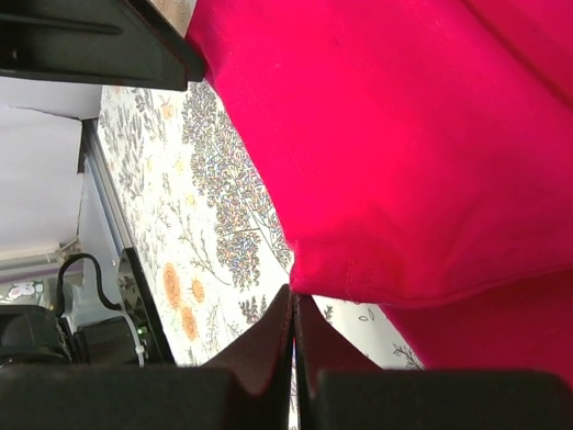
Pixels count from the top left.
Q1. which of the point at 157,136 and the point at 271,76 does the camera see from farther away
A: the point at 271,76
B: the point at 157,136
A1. B

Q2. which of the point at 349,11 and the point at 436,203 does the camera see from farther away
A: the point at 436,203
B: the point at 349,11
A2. B

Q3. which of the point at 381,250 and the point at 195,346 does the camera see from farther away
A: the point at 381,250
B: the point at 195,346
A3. B

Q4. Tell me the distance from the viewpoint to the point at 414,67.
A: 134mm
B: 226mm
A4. A

